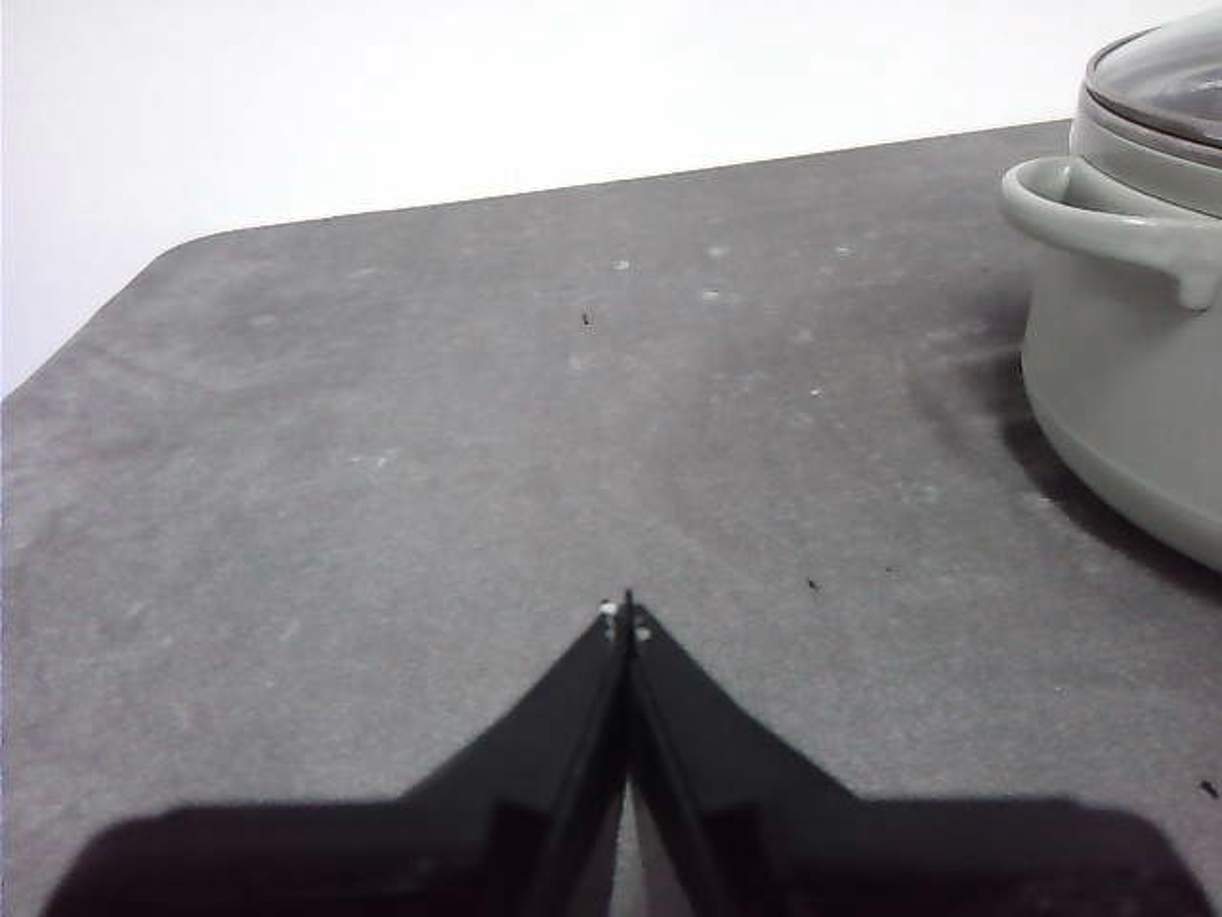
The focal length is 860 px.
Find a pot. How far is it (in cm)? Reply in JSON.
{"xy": [1135, 363], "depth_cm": 26.9}
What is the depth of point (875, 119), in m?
0.756
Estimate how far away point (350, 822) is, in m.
0.056
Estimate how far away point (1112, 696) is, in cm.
25.9
